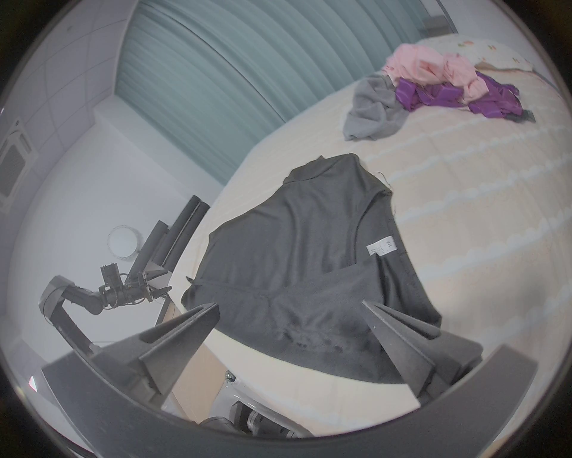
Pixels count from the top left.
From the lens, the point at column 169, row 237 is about 73.9 inches away.
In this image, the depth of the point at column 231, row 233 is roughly 19.0 inches.
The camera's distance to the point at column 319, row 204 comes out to 10.9 inches.
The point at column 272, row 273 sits 10.4 inches from the camera.
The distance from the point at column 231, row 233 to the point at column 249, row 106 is 62.9 inches.
